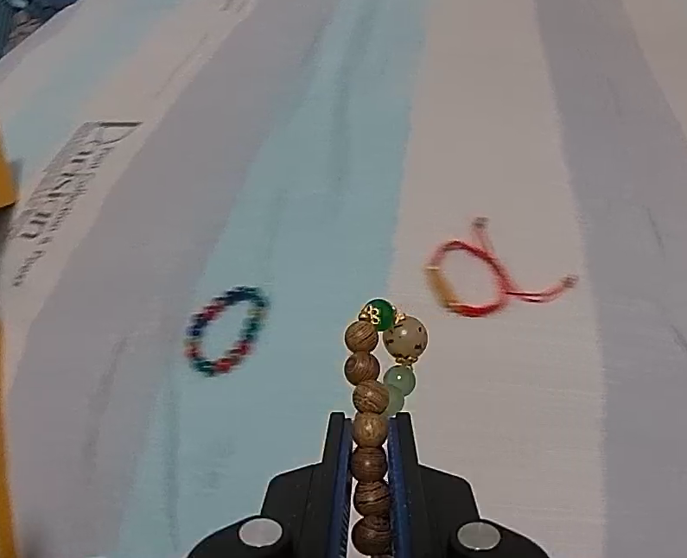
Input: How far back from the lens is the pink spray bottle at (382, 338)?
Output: I can't see the pink spray bottle here.
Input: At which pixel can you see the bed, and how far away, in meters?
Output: (664, 170), 0.429 m
